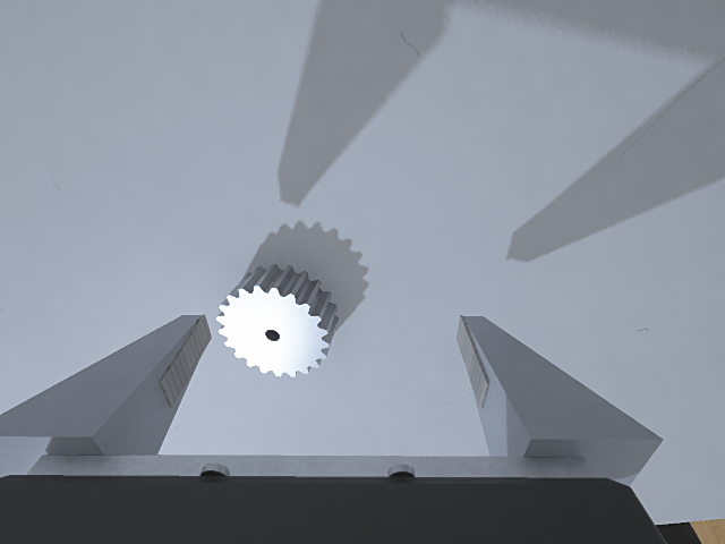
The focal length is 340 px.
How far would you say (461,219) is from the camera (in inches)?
4.50

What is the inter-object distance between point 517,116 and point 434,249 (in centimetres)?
4.7

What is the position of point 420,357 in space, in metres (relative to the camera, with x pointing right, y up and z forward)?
(0.025, -0.037, 0.148)

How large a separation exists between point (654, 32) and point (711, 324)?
0.323 feet

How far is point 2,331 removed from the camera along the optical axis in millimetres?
185

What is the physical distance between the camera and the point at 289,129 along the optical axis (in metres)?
0.108

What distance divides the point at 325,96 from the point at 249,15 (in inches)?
1.12

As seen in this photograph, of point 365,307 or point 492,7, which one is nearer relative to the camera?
point 492,7

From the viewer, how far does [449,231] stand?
0.117 m

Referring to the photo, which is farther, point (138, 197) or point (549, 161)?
point (138, 197)

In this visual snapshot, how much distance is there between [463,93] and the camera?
3.78 inches

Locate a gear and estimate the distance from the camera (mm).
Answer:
(282, 314), 126 mm

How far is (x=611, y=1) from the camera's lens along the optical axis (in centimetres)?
8.2

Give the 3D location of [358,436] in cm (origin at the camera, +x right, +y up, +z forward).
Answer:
(-0.2, -8.8, 18.3)

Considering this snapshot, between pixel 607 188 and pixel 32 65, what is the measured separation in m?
0.185

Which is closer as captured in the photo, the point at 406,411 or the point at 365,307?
the point at 365,307

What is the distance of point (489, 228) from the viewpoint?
0.114 metres

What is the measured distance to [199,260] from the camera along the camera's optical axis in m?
0.140
